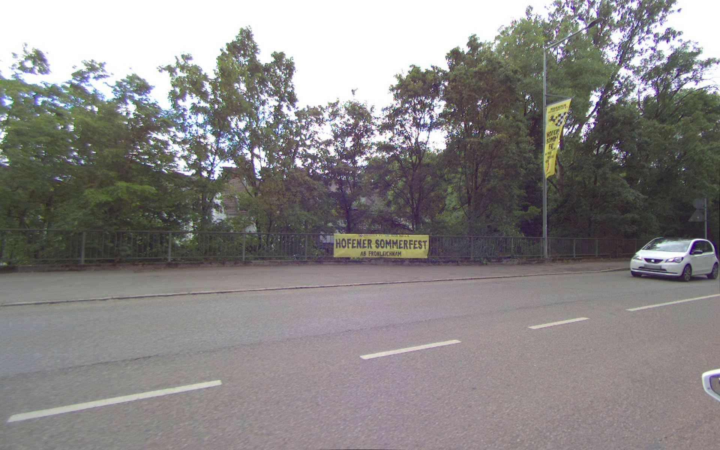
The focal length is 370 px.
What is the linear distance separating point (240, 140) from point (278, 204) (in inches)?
144

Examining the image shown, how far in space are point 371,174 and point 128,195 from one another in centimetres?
1175

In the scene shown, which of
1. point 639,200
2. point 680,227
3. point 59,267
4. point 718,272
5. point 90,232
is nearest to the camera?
point 59,267

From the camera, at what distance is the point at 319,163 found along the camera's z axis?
18473mm

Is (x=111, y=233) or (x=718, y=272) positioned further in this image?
(x=718, y=272)

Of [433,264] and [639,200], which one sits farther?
[639,200]

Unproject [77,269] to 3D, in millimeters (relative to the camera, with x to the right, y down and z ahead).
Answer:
(-8226, 1144, 10647)

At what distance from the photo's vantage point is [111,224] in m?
11.7

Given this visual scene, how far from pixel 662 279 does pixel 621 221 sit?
16.3 m

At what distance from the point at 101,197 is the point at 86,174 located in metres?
4.19

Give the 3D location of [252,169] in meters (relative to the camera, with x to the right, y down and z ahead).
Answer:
(-5.43, -2.74, 18.14)

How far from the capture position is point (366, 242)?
15.0 metres

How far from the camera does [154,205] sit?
13.5 metres

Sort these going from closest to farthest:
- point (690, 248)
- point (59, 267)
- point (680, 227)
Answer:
point (59, 267), point (690, 248), point (680, 227)

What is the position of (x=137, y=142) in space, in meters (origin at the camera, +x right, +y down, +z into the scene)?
(-8.42, -3.06, 13.82)

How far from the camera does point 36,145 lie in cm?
1185

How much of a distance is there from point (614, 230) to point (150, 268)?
2754 cm

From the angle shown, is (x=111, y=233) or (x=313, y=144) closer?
(x=111, y=233)

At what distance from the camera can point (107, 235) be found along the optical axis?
11598mm

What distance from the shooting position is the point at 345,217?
19364mm

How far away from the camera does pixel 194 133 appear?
1666 cm

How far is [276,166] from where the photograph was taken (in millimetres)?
18333

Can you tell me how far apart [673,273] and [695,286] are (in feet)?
12.9
